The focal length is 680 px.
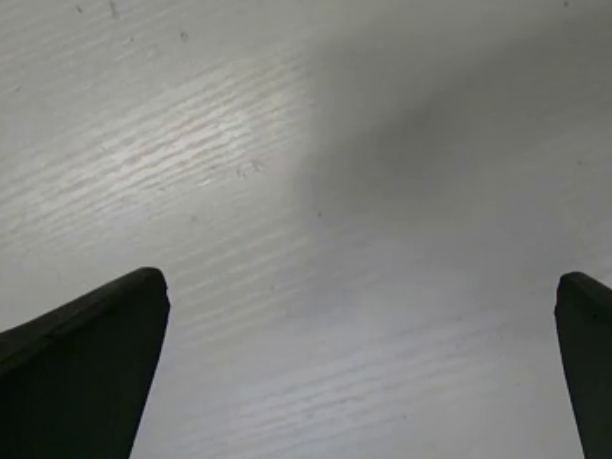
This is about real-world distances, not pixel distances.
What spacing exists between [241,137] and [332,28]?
4.4cm

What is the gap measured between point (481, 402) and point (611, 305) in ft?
0.408

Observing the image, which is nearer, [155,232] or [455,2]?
[455,2]

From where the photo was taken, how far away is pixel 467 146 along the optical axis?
20.6 cm

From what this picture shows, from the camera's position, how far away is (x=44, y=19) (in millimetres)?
219

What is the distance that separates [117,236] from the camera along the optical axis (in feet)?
0.772

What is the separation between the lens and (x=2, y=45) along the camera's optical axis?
22.4cm

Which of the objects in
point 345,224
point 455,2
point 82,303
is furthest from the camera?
point 345,224

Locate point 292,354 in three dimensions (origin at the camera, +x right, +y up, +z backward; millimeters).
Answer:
(-4, -42, -236)

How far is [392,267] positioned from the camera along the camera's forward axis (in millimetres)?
221

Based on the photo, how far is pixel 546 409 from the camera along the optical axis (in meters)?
0.225

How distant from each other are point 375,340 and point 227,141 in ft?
0.267

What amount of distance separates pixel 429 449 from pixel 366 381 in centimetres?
3.3

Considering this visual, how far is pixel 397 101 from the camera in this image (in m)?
0.206

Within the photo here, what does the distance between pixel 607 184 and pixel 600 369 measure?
0.347 feet

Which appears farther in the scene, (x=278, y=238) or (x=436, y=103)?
(x=278, y=238)

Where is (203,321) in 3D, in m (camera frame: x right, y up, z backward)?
(-0.034, -0.031, -0.238)

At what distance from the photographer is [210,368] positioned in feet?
0.797

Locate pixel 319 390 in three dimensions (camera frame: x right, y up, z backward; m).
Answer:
(0.005, -0.055, -0.238)

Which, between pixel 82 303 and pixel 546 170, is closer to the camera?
pixel 82 303

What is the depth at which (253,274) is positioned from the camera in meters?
0.230

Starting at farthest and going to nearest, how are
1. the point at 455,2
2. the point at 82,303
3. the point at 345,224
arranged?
1. the point at 345,224
2. the point at 455,2
3. the point at 82,303

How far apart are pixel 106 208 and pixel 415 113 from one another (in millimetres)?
106
